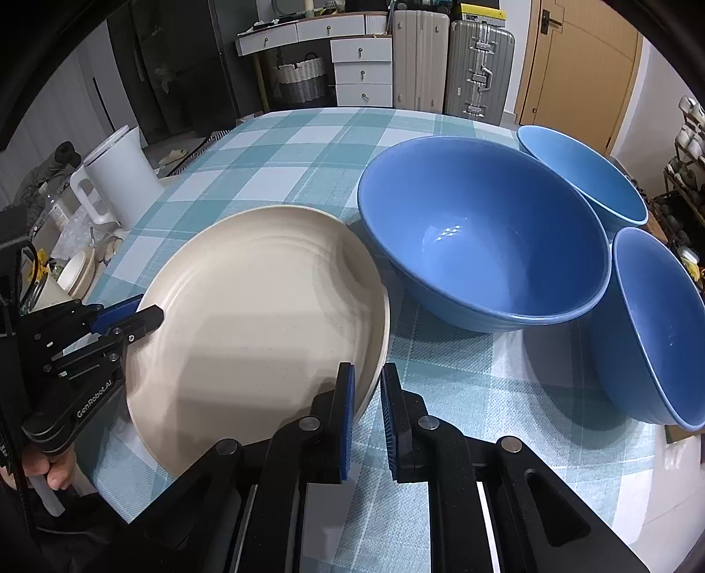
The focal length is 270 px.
[INFO] range the surface at (x=542, y=115) to the surface at (x=291, y=87): 6.6 feet
[INFO] estimated depth of the surface at (x=365, y=134): 1.3 feet
[INFO] the surface at (x=160, y=148)/the surface at (x=219, y=99) closer to camera: The surface at (x=219, y=99)
[INFO] distance from camera to the surface at (x=291, y=87): 4.5 feet
[INFO] viewer distance to the surface at (x=542, y=115): 4.8 feet
